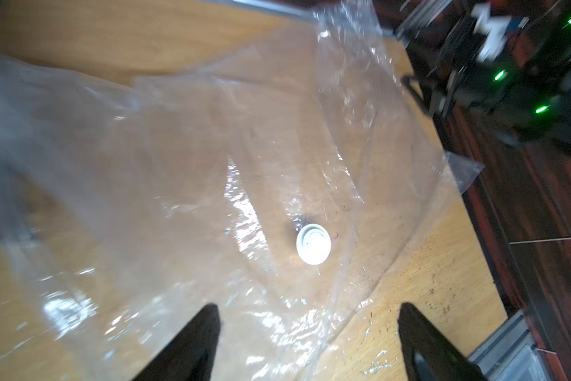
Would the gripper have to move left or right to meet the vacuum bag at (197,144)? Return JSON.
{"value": "left"}
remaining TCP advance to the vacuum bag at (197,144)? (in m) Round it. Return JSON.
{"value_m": 0.26}
